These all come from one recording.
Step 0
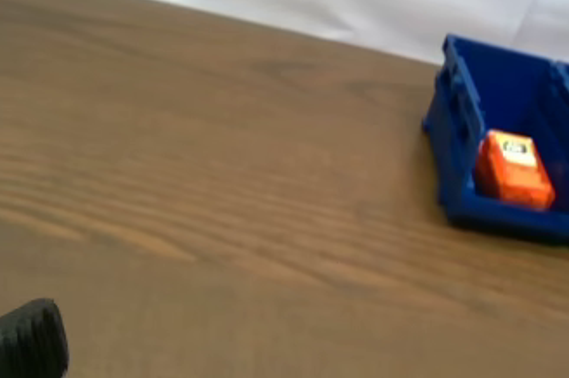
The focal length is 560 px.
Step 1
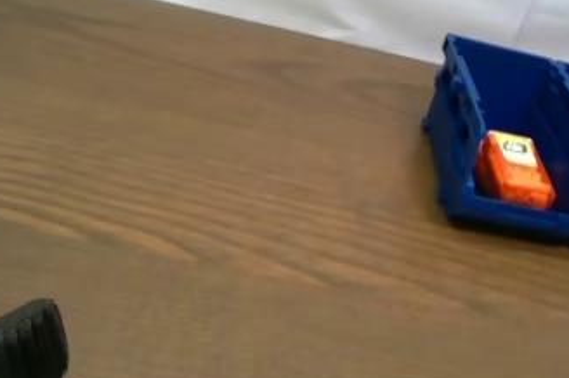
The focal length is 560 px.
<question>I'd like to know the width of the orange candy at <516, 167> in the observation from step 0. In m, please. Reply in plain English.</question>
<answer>The physical width of the orange candy at <516, 167> in the observation from step 0 comes out to 0.049m.</answer>
